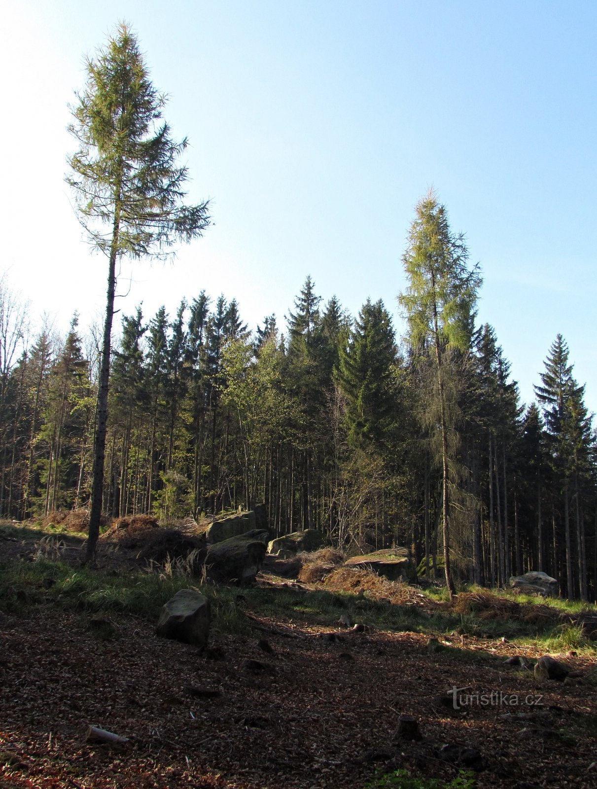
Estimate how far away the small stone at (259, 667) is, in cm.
645.7
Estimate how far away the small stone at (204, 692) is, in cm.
517.2
